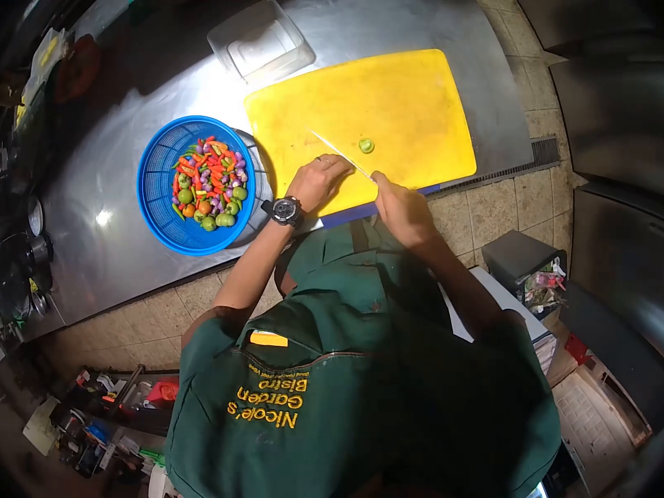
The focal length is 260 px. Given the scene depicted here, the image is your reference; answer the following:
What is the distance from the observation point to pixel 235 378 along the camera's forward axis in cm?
21.4

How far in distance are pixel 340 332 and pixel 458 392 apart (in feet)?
0.446

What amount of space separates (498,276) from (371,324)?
135.8cm

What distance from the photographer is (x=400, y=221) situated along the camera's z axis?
0.391 metres

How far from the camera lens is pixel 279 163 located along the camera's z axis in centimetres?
49.1

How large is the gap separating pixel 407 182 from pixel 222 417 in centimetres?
50.4

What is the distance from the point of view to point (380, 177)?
412 millimetres

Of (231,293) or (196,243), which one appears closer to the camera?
(231,293)

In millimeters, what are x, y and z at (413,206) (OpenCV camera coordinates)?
(129, -67, 385)

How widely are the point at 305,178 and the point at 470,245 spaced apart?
1.330 meters

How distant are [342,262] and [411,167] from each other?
0.269m

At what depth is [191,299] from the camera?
156.7 cm

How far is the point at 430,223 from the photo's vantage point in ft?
1.256

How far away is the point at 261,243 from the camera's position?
0.415m

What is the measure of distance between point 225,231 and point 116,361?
113.98 inches

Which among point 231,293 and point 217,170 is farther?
point 217,170

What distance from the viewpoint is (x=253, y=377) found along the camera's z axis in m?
0.230

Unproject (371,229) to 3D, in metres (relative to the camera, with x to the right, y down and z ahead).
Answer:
(0.076, -0.038, 0.485)

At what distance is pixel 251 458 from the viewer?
0.483 feet

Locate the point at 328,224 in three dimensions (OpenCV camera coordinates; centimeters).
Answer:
(-0.7, -5.2, 53.9)
